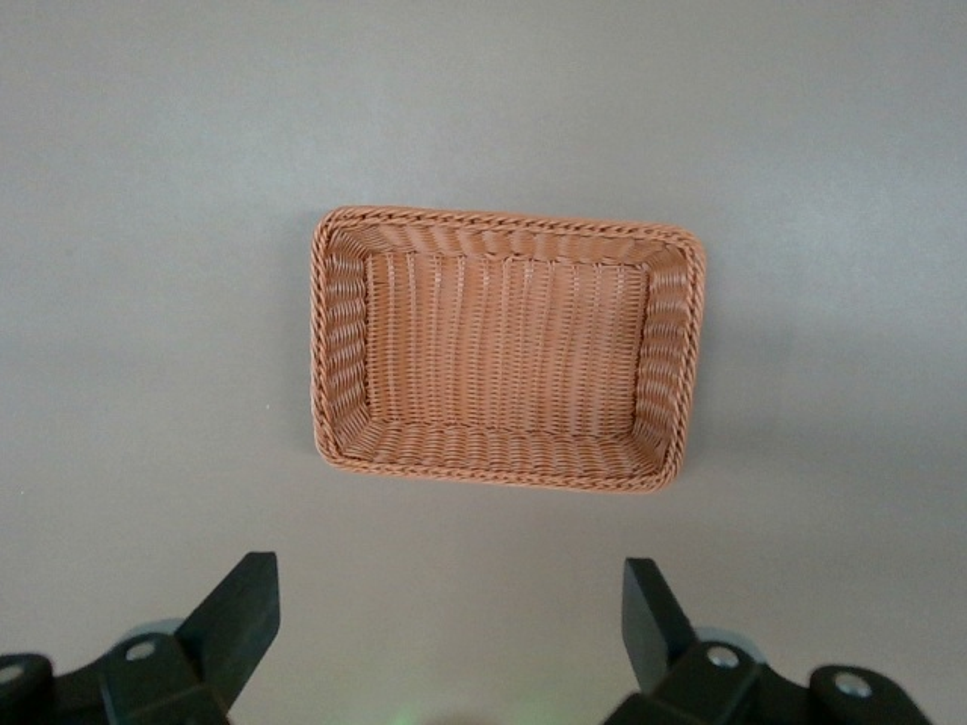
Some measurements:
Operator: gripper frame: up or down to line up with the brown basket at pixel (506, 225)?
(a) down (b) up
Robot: (b) up
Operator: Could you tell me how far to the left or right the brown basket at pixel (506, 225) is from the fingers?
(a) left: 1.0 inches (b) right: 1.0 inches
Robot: (b) right: 1.0 inches
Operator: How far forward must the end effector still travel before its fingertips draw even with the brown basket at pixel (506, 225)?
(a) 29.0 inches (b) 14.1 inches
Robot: (b) 14.1 inches
